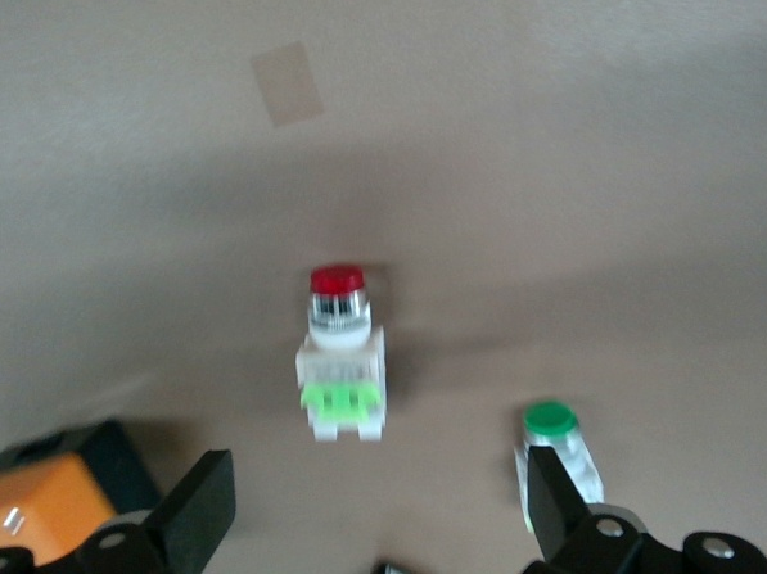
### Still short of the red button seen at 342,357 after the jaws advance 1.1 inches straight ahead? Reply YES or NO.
YES.

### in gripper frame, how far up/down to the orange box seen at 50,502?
Down: 1.6 inches.

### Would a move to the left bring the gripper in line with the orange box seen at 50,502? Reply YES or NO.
YES.

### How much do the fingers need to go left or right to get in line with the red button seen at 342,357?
Left: 0.8 inches.

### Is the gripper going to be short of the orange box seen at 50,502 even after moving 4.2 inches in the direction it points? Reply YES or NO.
NO.

